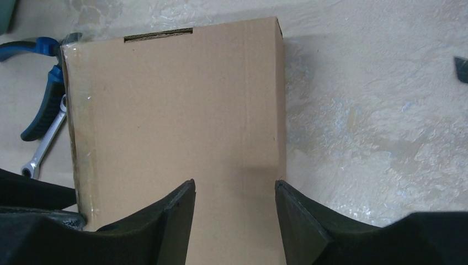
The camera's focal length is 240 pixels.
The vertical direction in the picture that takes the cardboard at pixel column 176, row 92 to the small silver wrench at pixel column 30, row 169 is down.
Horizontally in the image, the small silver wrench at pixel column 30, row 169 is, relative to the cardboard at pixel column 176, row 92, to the left.
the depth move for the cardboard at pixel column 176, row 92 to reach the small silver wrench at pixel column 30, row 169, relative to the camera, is farther
